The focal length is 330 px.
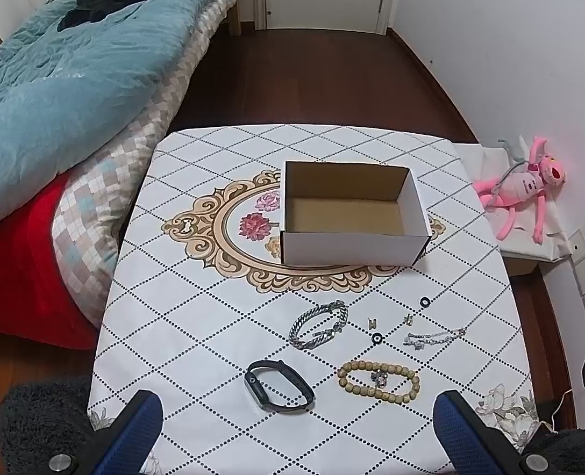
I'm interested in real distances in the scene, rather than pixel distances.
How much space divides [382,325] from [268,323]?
138 mm

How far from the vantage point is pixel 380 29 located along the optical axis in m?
2.047

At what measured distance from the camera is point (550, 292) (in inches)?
31.26

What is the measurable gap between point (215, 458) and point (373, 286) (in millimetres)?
282

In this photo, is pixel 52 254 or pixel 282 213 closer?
pixel 282 213

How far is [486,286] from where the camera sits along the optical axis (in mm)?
412

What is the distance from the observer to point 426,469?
0.277 m

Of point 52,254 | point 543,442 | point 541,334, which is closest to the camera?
point 543,442

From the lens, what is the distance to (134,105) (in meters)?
0.566

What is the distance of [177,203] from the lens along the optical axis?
0.484 metres

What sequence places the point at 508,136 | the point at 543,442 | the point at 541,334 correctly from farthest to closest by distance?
1. the point at 508,136
2. the point at 541,334
3. the point at 543,442

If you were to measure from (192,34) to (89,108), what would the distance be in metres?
0.646

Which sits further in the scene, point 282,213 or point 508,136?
point 508,136

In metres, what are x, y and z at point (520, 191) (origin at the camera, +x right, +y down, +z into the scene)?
(0.665, -0.168, 0.802)

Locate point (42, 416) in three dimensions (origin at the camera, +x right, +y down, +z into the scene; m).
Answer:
(-0.265, 0.171, 0.232)

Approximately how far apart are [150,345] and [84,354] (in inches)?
24.41

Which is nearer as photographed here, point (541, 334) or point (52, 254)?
point (52, 254)

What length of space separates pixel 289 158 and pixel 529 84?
935mm

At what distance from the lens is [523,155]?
2.785 ft

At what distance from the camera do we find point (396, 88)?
1576mm

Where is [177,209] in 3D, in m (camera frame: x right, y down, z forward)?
(-0.172, -0.046, 0.477)

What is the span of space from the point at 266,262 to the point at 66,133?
39.7cm

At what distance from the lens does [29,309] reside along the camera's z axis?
467 mm
